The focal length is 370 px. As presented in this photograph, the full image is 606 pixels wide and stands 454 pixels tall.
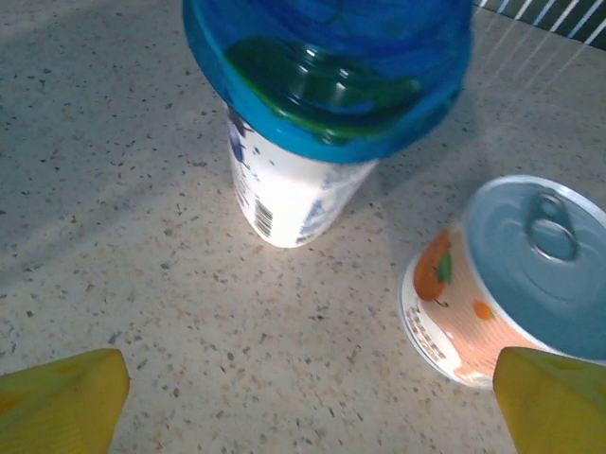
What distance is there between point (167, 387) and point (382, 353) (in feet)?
0.303

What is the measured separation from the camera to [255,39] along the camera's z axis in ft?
0.317

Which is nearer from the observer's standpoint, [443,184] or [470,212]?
[470,212]

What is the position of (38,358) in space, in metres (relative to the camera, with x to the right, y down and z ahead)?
(-0.102, 0.049, 0.141)

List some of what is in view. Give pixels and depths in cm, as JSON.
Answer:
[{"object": "blue lid", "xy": [311, 122], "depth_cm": 9.3}]

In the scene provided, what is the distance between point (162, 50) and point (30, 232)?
143 mm

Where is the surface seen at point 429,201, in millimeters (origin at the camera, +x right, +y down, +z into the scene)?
(74, -17, 219)

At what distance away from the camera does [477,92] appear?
28.5cm

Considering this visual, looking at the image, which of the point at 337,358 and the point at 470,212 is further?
the point at 337,358

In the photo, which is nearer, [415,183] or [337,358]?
[337,358]

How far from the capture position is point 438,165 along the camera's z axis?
0.773 feet

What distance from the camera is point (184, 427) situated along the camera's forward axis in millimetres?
139

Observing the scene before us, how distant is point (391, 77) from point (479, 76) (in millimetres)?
245

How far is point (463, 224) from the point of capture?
5.38 inches

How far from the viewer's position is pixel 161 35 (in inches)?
9.70

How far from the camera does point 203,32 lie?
0.101 metres

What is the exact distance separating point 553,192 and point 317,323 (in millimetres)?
115

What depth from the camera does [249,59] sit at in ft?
0.315
